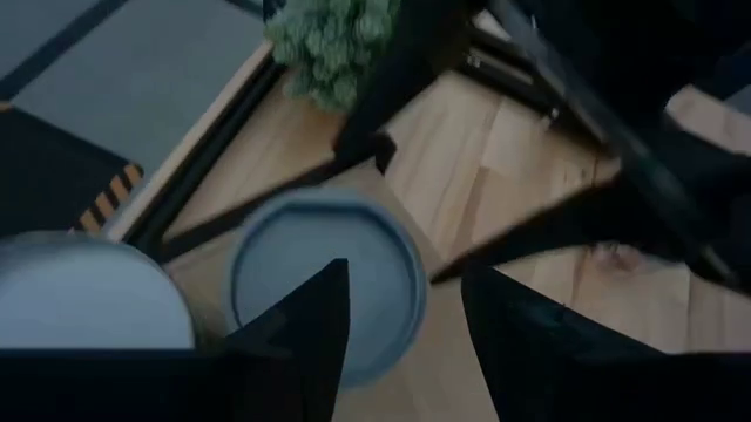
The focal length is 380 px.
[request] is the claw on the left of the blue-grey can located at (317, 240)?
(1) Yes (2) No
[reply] 2
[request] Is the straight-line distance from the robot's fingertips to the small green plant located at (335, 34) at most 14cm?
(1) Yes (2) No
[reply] 2
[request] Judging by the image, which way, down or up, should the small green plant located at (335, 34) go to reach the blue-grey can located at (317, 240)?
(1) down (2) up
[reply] 1
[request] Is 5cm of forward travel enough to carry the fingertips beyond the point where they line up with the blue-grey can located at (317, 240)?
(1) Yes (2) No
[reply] 1
